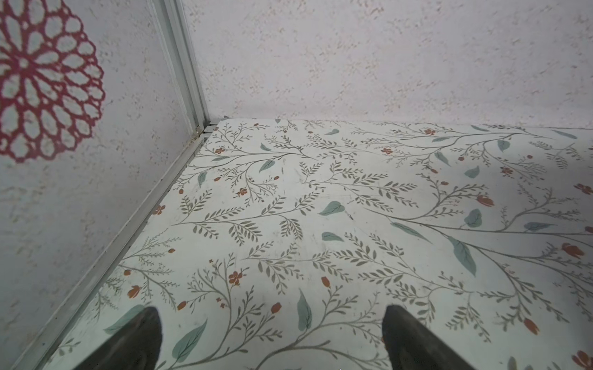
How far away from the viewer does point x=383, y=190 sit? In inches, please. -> 12.1 inches.
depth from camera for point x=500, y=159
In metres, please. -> 0.346 metres.
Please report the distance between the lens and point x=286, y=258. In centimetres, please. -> 23.8 centimetres.
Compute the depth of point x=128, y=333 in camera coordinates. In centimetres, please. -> 7.3 centimetres.
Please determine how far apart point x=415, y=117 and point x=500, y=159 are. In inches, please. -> 5.9 inches.
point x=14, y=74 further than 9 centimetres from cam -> Yes.
